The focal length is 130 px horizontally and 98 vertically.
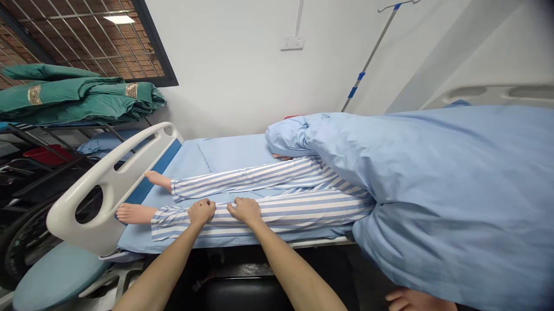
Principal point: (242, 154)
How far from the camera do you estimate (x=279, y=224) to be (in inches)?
17.04

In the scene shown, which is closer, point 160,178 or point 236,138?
point 160,178

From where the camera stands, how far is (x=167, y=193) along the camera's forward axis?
25.09 inches

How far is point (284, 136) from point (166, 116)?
4.032 feet

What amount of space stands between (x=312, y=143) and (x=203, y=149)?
27.79 inches

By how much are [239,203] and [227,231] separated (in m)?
0.138

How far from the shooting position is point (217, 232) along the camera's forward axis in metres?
0.459

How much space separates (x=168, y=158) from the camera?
88.2cm

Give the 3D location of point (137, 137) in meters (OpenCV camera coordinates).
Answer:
(-0.506, -0.111, 0.646)

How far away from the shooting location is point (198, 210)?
1.454ft

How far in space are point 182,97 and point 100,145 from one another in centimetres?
100.0

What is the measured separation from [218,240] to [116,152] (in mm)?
574

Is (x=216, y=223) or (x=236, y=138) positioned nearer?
(x=216, y=223)

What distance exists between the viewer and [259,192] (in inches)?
24.07

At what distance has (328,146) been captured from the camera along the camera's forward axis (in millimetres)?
474

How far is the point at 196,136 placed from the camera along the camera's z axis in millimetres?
1547

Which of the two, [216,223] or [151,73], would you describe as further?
[151,73]

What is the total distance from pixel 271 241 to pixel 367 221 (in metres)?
0.316

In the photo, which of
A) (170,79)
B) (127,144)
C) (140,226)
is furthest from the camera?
(170,79)

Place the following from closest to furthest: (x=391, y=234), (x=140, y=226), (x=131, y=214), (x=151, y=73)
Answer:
(x=391, y=234)
(x=131, y=214)
(x=140, y=226)
(x=151, y=73)

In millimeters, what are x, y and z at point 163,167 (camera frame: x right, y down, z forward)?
(-482, 103, 814)

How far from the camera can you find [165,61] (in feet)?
3.486

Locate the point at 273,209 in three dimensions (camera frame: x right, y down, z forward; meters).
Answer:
(0.101, 0.236, 0.439)
